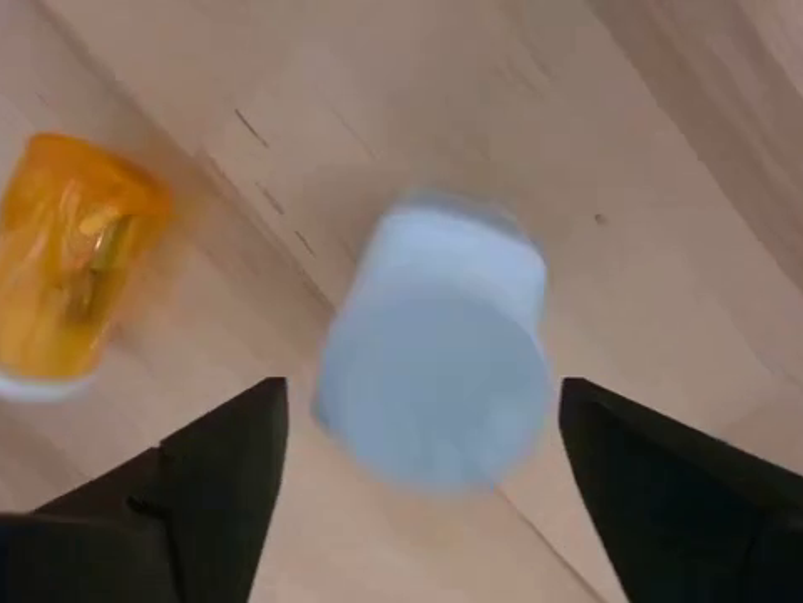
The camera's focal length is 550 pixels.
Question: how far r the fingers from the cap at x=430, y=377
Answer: 1.7 cm

